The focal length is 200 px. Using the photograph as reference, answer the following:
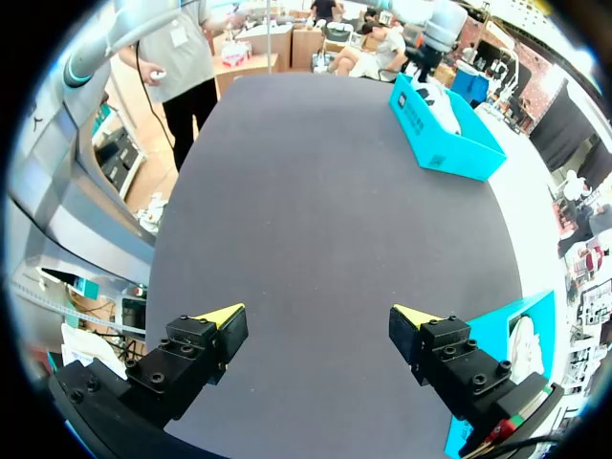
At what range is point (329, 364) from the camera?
0.942 feet

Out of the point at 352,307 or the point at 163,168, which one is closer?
the point at 352,307

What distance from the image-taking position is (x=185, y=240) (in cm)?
35.2

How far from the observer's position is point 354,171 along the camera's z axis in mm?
451

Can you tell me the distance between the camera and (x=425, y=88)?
0.427m

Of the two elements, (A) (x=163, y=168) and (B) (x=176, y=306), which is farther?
(A) (x=163, y=168)

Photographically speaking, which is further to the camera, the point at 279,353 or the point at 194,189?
the point at 194,189

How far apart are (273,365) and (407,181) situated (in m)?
0.494

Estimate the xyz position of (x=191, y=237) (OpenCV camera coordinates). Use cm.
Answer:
(-26.2, 0.5, 35.6)

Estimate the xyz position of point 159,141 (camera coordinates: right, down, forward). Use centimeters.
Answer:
(-172.6, -101.7, 148.2)

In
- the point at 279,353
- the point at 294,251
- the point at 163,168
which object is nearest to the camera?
the point at 279,353

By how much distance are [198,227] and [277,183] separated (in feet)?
0.643

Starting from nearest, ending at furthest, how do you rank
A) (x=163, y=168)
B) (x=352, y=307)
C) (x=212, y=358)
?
(x=212, y=358) → (x=352, y=307) → (x=163, y=168)

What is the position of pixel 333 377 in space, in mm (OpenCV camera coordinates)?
(24, 239, 278)

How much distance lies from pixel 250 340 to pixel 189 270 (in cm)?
17.8

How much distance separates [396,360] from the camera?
0.293m

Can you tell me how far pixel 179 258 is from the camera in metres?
0.335

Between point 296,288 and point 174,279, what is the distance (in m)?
0.248

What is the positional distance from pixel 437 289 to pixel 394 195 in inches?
9.00

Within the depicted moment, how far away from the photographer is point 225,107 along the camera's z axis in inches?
21.49

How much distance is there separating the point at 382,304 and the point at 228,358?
0.308 metres

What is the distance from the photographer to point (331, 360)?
29.0 cm

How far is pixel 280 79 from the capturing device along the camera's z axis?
2.130 feet
